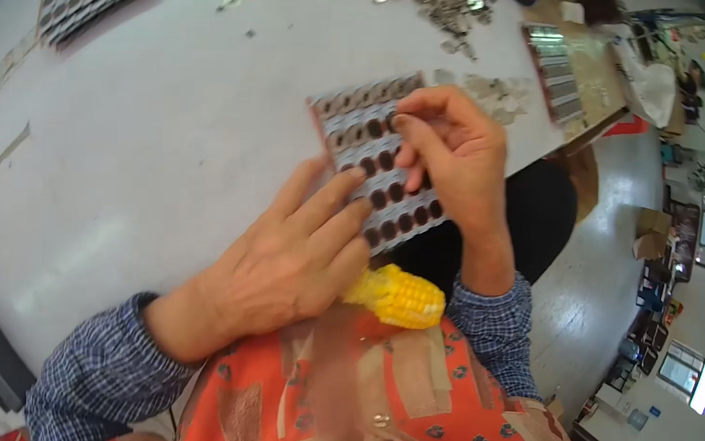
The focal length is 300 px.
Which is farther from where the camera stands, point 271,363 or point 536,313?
point 536,313

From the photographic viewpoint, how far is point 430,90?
0.209 metres

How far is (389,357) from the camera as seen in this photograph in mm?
226

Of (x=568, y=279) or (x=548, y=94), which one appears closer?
(x=548, y=94)

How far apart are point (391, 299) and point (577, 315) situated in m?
2.498

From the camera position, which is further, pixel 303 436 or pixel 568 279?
pixel 568 279

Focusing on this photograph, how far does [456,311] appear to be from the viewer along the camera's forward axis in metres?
0.308

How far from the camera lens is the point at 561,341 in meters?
1.757

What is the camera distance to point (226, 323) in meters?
0.181

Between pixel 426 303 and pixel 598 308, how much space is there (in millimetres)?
2953

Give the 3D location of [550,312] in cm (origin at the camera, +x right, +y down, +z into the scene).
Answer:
(136.1, 58.6, 160.1)

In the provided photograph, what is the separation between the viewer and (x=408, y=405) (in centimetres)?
18.9

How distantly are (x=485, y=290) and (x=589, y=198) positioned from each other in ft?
3.876

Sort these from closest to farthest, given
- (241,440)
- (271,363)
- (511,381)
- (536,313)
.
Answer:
(241,440), (271,363), (511,381), (536,313)

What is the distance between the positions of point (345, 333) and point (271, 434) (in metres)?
0.120

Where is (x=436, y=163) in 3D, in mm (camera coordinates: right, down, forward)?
(65, -44, 218)

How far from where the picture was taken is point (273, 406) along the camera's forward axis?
17.6 cm

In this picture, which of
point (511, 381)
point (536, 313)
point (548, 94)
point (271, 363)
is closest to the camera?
point (271, 363)

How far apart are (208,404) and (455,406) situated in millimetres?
187

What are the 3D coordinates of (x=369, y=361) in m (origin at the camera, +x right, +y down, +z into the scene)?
(0.015, 0.113, 0.219)

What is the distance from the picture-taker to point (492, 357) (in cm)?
28.3

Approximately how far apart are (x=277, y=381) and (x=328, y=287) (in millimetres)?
90

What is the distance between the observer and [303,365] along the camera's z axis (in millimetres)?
201
